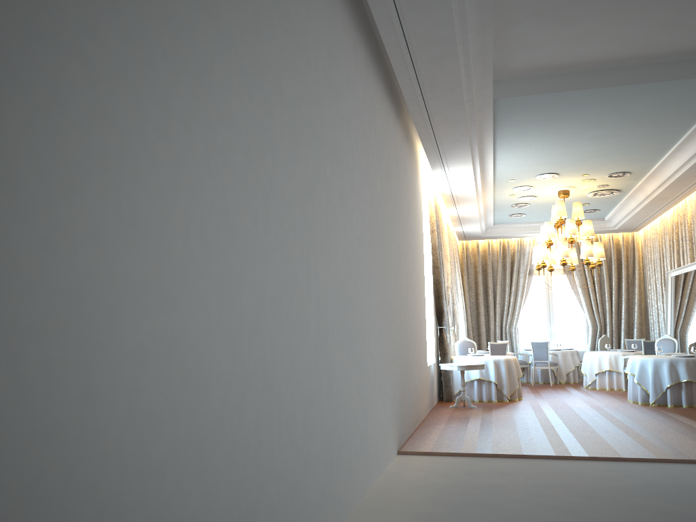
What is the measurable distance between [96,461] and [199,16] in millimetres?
1748

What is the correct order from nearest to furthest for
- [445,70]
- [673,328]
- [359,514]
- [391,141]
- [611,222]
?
[359,514], [445,70], [391,141], [673,328], [611,222]

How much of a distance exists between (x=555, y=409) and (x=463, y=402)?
159 centimetres

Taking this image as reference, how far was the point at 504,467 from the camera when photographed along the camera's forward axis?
604 cm

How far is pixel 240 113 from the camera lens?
2.85m

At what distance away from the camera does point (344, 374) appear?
15.0 ft

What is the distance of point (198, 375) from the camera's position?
2.33 meters

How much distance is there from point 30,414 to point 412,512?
3685 mm

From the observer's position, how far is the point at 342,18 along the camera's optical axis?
5.06m

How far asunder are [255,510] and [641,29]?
6.39 metres

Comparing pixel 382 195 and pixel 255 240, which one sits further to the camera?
pixel 382 195

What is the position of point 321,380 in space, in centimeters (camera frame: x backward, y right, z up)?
(-396, -18, -79)

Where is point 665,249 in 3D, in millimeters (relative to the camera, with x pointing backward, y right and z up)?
(-14705, 7752, 274)

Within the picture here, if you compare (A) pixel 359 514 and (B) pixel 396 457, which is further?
(B) pixel 396 457

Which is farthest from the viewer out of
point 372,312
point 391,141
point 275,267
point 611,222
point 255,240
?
point 611,222

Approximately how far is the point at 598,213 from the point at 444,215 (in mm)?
4531

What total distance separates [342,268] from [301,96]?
1.43 meters

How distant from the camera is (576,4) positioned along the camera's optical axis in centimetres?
604

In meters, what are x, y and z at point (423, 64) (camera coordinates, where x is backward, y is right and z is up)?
(-6.20, 0.78, 2.02)

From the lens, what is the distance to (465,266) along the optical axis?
17894mm

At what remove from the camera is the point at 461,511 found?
4.58 metres

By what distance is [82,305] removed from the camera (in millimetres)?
1688
